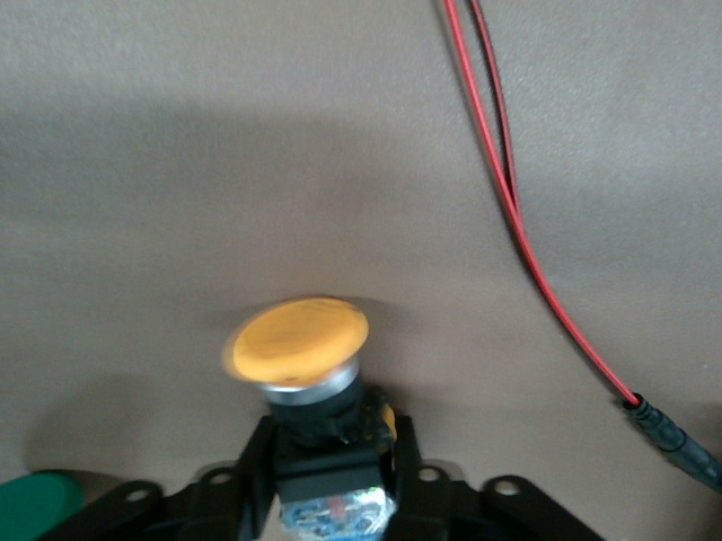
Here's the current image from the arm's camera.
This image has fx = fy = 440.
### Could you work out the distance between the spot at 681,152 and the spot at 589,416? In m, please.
around 0.094 metres

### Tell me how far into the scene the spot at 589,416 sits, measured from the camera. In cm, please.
around 15.9 centimetres

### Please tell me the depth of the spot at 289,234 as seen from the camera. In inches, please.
around 5.3 inches

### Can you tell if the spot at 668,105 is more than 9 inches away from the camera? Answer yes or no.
no

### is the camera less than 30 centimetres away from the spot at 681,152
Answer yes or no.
yes

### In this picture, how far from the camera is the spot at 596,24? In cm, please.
around 11.9 centimetres

